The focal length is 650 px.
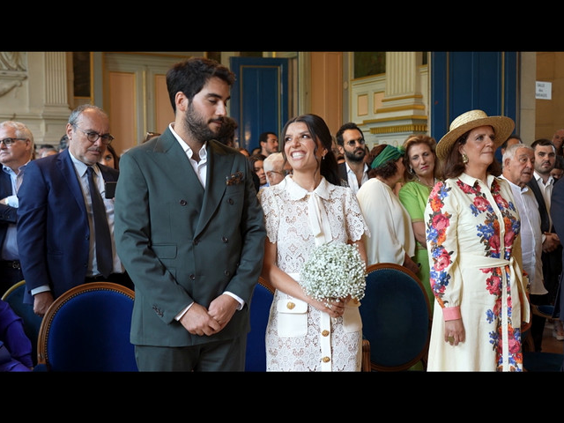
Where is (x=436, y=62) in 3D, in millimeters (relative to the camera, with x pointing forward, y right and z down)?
(7225, 1745, -1686)

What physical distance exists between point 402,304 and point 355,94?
349 inches

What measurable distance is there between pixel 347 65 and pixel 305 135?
941 cm

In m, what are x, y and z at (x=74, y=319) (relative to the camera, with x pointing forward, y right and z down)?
(2.41, -0.76, 0.40)

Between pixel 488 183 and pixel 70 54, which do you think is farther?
pixel 70 54

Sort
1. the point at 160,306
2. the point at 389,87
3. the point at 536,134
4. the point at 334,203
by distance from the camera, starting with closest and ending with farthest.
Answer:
the point at 160,306, the point at 334,203, the point at 389,87, the point at 536,134

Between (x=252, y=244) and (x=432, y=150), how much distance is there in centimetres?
264

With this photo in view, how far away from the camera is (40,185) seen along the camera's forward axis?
299cm

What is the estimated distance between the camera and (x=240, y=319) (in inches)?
86.9

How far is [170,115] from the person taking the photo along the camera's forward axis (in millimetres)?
14085

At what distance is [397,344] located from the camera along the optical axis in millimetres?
2842

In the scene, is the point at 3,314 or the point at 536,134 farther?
the point at 536,134

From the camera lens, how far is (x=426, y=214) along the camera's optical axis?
285cm

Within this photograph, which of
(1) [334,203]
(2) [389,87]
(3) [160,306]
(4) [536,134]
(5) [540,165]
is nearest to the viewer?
(3) [160,306]

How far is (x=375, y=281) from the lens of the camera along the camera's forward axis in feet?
9.41

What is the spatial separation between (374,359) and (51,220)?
159cm

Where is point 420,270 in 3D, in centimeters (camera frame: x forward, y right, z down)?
(404, 88, 37)

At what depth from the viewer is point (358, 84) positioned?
1127cm

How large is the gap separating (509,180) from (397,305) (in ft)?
7.03

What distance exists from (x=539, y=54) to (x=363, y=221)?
35.1ft

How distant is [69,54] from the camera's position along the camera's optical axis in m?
12.6

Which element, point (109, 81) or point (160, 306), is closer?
point (160, 306)

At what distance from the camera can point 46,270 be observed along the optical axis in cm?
292
